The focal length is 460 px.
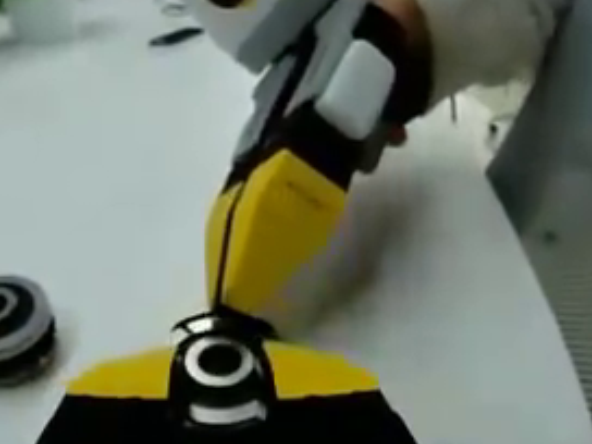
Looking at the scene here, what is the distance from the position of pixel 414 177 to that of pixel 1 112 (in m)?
0.36

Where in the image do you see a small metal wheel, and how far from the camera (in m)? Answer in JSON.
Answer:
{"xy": [220, 364], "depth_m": 0.132}

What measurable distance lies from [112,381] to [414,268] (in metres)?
0.14

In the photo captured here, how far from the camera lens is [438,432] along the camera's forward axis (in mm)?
131

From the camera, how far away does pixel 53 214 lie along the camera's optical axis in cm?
22.1

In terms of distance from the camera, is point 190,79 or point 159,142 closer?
point 159,142

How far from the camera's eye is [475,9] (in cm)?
21.2

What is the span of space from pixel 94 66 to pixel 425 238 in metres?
0.45

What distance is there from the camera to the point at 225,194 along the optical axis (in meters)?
0.17

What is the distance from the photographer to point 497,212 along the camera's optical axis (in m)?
0.24

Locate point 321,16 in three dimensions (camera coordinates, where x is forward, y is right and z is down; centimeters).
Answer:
(18.6, 1.3, -8.8)

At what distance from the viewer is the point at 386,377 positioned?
0.15 m

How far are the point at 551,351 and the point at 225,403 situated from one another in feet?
0.40

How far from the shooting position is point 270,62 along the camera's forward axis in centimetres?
21.4

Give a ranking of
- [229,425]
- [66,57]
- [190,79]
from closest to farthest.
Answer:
1. [229,425]
2. [190,79]
3. [66,57]

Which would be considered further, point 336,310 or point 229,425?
point 336,310

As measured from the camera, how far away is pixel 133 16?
883 millimetres

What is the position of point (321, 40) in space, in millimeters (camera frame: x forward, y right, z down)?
(175, 12, -72)
